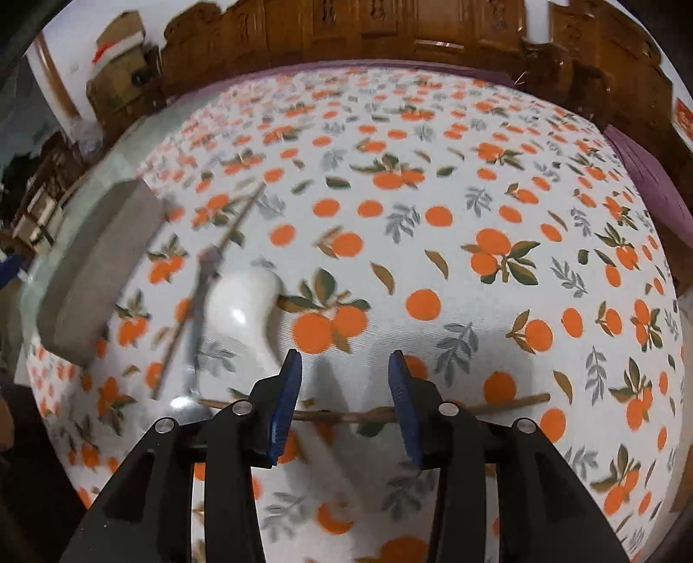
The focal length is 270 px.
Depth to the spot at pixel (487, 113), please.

10.4 in

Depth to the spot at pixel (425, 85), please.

12.8 in

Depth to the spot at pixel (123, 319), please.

7.3 in

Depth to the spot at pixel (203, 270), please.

7.6 in

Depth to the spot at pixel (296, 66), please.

34.1 in

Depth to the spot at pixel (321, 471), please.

4.6 in

